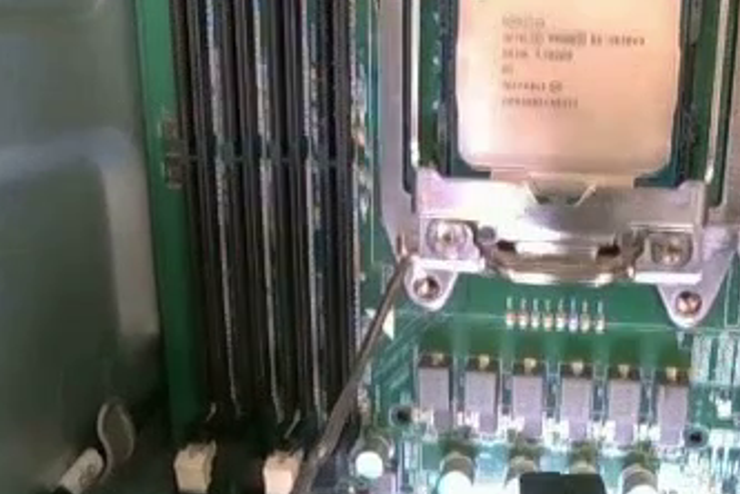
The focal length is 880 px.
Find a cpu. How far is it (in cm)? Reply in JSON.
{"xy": [565, 70], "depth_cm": 16.7}
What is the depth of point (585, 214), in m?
0.176
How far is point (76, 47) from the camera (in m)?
0.168
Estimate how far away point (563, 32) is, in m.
0.165
